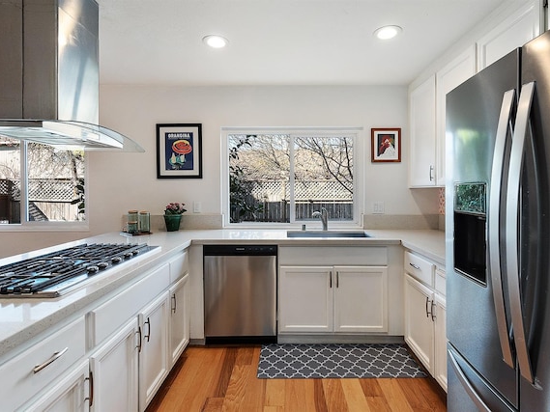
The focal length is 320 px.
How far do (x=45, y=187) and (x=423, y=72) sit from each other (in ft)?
12.2

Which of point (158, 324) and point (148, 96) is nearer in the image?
point (158, 324)

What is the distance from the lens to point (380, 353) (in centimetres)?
244

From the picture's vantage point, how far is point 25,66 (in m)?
1.47

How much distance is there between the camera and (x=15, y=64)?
147 cm

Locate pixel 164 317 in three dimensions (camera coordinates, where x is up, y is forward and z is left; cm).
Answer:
(-70, 199, 69)

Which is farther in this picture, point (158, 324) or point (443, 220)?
point (443, 220)

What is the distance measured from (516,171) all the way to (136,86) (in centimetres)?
319

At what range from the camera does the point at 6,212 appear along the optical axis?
123 inches

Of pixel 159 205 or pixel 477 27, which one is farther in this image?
pixel 159 205

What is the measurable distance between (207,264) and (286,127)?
156 centimetres

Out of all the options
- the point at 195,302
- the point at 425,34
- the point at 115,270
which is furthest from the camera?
the point at 195,302

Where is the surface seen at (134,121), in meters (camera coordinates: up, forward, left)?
(0.84, 3.11, 1.38)

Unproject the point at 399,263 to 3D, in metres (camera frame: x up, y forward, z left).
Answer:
(-0.47, 2.55, -1.00)

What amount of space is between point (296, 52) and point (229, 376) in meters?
2.36

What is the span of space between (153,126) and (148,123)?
60 millimetres

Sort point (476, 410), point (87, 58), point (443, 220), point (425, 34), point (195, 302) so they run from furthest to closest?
point (443, 220) > point (195, 302) > point (425, 34) > point (87, 58) > point (476, 410)

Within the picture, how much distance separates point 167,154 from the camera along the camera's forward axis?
10.2 ft

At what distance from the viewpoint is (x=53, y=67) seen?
1.49 m

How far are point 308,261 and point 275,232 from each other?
1.84ft

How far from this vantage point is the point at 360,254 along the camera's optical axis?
8.35 ft

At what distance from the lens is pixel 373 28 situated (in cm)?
203

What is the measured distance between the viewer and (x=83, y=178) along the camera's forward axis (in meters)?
3.15
